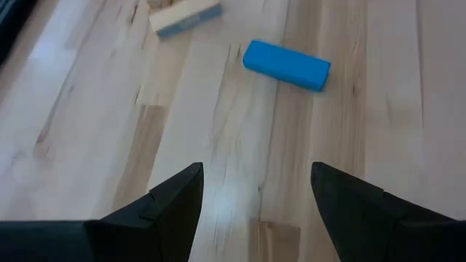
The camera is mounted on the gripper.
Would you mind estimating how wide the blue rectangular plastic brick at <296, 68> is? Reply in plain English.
Roughly 1.1 inches.
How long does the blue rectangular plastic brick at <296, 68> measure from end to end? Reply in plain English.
3.0 inches or so.
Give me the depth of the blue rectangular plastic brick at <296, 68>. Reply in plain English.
8.1 inches from the camera.
